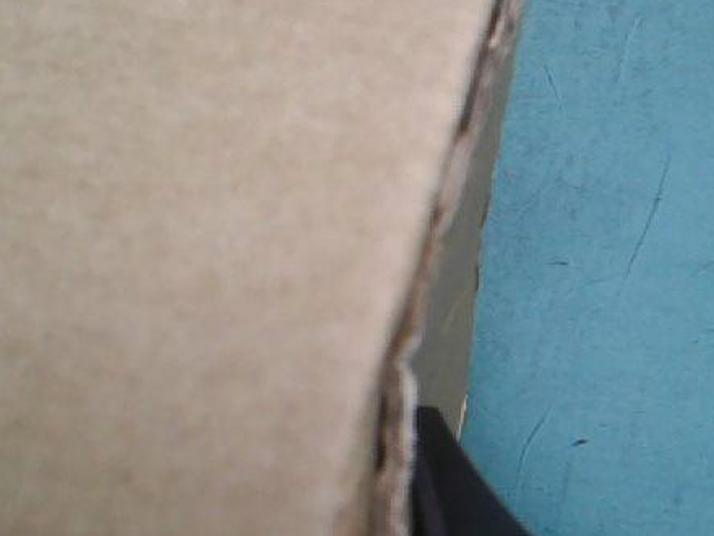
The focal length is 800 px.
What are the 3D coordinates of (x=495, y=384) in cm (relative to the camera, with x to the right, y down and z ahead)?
(4.4, 3.7, 25.3)

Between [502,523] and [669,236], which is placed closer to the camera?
[502,523]

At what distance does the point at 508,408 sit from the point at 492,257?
0.160 ft

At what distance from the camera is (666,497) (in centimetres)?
23.9

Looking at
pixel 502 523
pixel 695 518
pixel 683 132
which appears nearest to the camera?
pixel 502 523

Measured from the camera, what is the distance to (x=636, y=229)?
25.9 cm

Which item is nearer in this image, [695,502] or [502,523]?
[502,523]

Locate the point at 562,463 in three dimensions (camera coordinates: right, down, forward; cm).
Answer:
(6.2, 5.9, 24.5)

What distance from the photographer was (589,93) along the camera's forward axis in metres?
0.272

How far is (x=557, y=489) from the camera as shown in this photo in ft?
0.799

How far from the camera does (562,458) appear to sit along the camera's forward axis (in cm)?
24.5

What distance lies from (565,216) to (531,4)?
0.260 ft

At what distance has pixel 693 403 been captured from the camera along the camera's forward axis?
245 millimetres

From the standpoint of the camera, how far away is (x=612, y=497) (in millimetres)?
241

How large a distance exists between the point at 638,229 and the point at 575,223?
2.0cm

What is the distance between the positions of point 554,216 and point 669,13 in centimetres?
8.3

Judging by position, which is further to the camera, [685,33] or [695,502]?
[685,33]

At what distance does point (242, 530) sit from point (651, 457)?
19.8 cm

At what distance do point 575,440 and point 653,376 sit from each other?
0.031 meters

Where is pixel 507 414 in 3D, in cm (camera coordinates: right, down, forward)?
(4.7, 4.6, 25.1)

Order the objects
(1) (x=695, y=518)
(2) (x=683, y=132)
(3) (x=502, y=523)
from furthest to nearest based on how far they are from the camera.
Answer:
1. (2) (x=683, y=132)
2. (1) (x=695, y=518)
3. (3) (x=502, y=523)

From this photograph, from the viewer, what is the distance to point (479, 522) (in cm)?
8.7

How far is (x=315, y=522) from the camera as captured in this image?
0.075 meters
